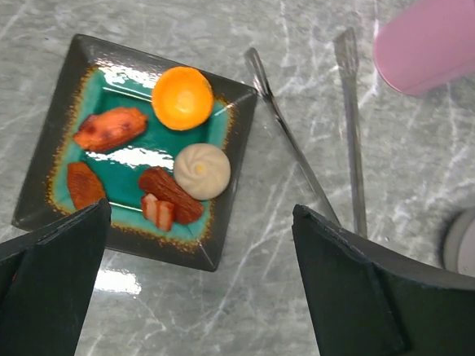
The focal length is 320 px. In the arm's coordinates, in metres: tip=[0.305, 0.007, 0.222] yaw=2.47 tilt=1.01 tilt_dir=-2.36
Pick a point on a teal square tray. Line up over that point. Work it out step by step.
Teal square tray: at (106, 76)
Spot straight below the gripper: (176, 210)
Offset right in the picture ≈ -0.078 m
Offset up in the picture ≈ 0.143 m
Picture right, in the arm's axes = (cos(yaw), sin(yaw)) = (cos(2.47), sin(2.47)) = (-0.783, 0.622)
Picture up, in the arm's axes = (-sin(yaw), cos(yaw)) = (-0.622, -0.783)
Move = offset right × picture right + offset up × picture up = -0.078 × (-0.783, 0.622) + 0.143 × (-0.622, -0.783) = (-0.028, -0.160) m
Target = tip + move = (0.305, 0.007) + (-0.028, -0.160) = (0.277, -0.153) m
Distance to move = √((-0.028)² + (-0.160)²) = 0.162 m
Lined up already (within 0.02 m)? 0.162 ≥ 0.02, so no
